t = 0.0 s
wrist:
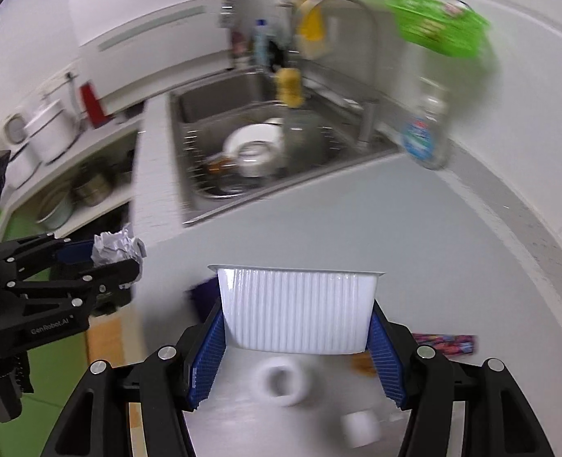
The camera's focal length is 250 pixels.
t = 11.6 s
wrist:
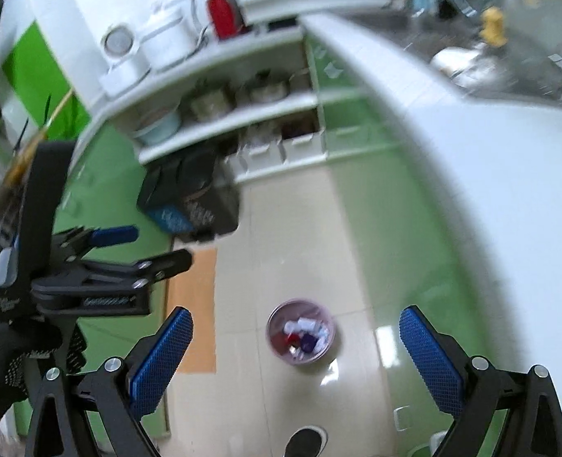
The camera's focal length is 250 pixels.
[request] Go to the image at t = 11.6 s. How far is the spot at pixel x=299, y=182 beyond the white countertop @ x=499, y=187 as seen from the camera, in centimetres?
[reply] How much farther the spot at pixel x=299, y=182 is than the white countertop @ x=499, y=187 from the camera: 119.0 cm.
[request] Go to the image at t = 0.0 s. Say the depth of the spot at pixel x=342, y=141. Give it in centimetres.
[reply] Seen from the camera, the spot at pixel x=342, y=141 lies at a depth of 45.7 cm.
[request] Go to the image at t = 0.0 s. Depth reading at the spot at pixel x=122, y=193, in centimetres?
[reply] The z-distance from the camera to the spot at pixel x=122, y=193 is 110.1 cm.
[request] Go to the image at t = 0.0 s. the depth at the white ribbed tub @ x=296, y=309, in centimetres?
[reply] The range from the camera to the white ribbed tub @ x=296, y=309 is 10.0 cm.
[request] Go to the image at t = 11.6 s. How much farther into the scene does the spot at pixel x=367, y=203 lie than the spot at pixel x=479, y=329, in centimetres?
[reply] Along the optical axis, the spot at pixel x=367, y=203 is offset behind the spot at pixel x=479, y=329 by 42.0 cm.
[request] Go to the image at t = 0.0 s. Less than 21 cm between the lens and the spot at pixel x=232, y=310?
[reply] yes
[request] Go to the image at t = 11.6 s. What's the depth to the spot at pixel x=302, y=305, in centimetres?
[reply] The scene depth at the spot at pixel x=302, y=305 is 79.3 cm.
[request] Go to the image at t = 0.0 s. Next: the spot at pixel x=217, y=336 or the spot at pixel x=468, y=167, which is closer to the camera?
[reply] From the camera's viewpoint, the closer of the spot at pixel x=217, y=336 and the spot at pixel x=468, y=167 is the spot at pixel x=217, y=336.
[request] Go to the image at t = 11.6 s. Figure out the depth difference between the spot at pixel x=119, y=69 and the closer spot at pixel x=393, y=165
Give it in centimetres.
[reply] The depth gap between the spot at pixel x=393, y=165 and the farther spot at pixel x=119, y=69 is 48.3 cm.
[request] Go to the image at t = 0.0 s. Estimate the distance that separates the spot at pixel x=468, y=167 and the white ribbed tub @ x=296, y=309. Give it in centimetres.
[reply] As the crow flies, the spot at pixel x=468, y=167 to the white ribbed tub @ x=296, y=309 is 40.7 cm.
